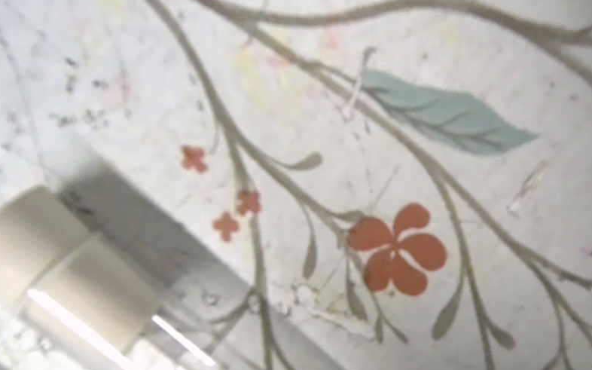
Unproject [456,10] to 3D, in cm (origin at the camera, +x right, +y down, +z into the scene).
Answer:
(2.5, -2.5, 7.8)

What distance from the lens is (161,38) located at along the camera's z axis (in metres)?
0.083

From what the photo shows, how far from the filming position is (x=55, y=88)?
3.36 inches

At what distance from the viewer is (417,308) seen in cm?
8.4

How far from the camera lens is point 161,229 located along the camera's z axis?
0.284ft

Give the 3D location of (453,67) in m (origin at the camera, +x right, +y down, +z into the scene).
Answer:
(0.025, -0.017, 0.079)

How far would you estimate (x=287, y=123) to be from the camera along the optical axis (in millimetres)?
83

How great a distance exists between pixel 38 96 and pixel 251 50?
3.1cm

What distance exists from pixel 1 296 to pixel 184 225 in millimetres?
28

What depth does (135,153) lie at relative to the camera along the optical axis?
0.085 m

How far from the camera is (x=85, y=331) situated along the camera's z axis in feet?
0.285

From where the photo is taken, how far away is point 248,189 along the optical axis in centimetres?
8.5

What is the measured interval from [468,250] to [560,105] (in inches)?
1.08

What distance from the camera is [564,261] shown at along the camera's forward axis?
0.265ft

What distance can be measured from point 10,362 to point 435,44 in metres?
0.082

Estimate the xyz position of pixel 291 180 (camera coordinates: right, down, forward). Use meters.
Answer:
(0.000, 0.000, 0.084)

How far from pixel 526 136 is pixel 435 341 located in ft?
0.120
